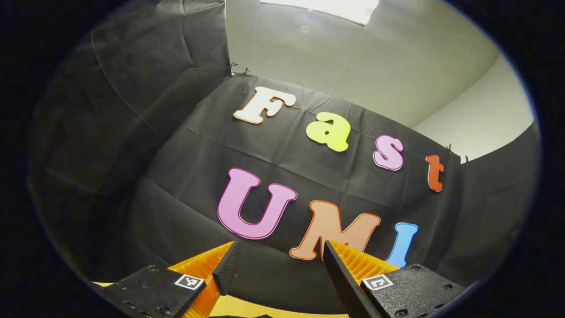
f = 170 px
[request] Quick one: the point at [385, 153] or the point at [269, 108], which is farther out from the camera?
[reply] The point at [269, 108].
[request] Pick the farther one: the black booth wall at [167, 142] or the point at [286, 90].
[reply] The point at [286, 90].
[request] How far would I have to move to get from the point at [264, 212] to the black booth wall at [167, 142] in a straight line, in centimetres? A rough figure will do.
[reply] 62 centimeters.
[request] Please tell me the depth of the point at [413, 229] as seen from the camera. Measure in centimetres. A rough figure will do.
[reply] 54 centimeters.
